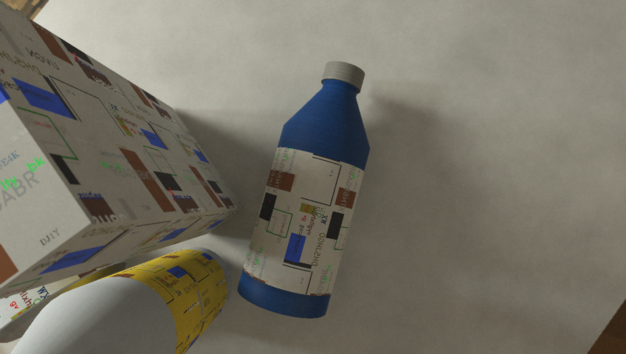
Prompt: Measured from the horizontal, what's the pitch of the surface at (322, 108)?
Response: around 35°

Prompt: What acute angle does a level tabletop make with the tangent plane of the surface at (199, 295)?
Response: around 90°

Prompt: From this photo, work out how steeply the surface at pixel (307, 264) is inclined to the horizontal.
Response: around 18°

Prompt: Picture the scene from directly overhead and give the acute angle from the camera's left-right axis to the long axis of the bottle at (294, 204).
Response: around 75°

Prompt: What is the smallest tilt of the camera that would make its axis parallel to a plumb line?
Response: around 4°

